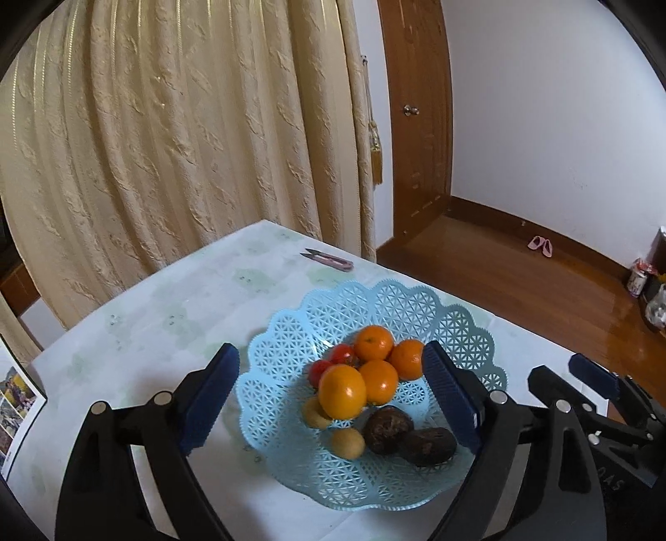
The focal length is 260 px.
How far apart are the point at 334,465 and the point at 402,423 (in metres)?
0.061

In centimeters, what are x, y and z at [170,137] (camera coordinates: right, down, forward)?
(-37.4, -32.0, 44.9)

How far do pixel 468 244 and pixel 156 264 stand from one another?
6.435 ft

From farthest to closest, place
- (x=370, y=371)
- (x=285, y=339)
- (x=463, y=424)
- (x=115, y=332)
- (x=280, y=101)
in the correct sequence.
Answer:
1. (x=280, y=101)
2. (x=115, y=332)
3. (x=285, y=339)
4. (x=370, y=371)
5. (x=463, y=424)

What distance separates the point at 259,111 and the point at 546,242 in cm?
222.0

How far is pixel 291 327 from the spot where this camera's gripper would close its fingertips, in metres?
0.120

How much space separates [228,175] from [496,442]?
2.644 ft

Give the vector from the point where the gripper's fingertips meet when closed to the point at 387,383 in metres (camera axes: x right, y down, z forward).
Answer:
(0.047, 0.055, 0.063)

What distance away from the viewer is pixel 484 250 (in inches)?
66.46

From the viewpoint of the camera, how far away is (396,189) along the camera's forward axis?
57.02 inches

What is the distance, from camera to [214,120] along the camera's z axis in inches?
22.67

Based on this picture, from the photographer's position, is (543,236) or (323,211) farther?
(543,236)

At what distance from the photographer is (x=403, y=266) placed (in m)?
1.617

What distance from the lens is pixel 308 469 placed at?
0.453 ft

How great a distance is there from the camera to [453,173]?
2013 mm

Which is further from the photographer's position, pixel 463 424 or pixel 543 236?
pixel 543 236

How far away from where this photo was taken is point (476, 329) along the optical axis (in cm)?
19.9

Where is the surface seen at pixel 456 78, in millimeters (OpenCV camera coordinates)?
(1056, -1640, 1471)

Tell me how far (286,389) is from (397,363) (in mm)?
101

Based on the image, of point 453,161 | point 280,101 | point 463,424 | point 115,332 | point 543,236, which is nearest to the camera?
point 463,424

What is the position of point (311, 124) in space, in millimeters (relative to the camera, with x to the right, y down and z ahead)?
(-62, -505, 756)

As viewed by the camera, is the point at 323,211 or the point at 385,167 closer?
the point at 323,211

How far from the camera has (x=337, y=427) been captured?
0.190m

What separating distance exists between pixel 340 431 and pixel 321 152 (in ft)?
2.731

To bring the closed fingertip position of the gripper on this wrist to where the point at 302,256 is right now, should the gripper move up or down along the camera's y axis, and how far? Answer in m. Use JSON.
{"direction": "up", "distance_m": 0.063}

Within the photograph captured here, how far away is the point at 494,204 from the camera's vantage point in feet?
6.088

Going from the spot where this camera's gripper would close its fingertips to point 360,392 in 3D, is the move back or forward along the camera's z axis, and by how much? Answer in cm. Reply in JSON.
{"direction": "forward", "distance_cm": 4.2}
